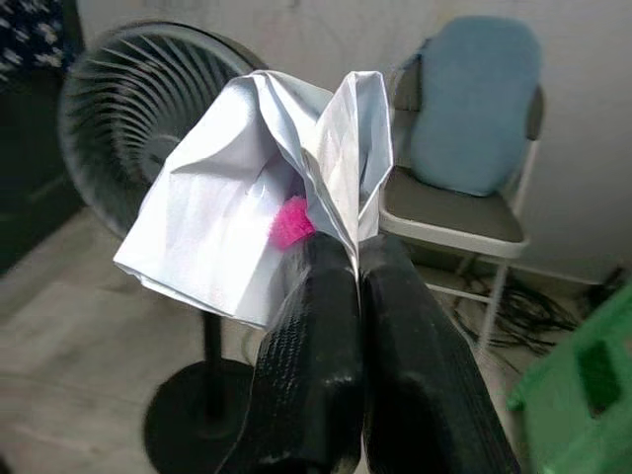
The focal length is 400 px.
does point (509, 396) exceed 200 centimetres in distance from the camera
No.

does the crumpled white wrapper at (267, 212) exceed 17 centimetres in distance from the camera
No.

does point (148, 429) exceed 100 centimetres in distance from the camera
No.

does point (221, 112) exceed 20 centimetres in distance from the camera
No.

